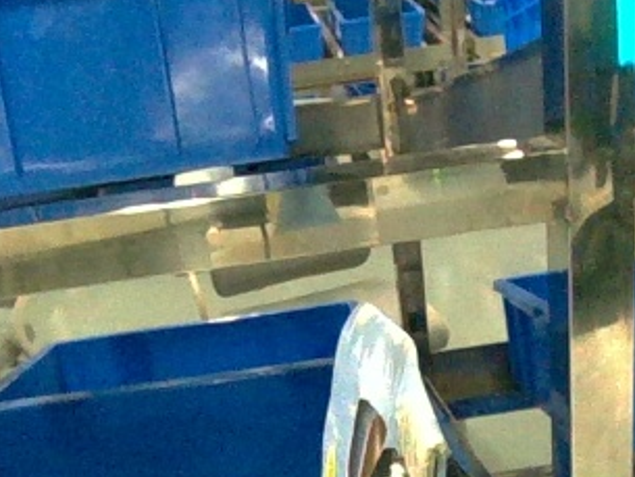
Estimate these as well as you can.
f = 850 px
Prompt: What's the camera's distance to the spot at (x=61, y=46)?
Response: 27.6 in

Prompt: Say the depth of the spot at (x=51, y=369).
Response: 44.6 in

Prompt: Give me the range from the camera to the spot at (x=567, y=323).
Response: 17.9 in

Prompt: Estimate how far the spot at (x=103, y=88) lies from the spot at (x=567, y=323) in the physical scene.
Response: 17.4 in

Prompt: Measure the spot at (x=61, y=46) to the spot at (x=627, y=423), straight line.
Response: 20.5 in

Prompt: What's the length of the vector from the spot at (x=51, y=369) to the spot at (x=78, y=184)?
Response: 19.4 in

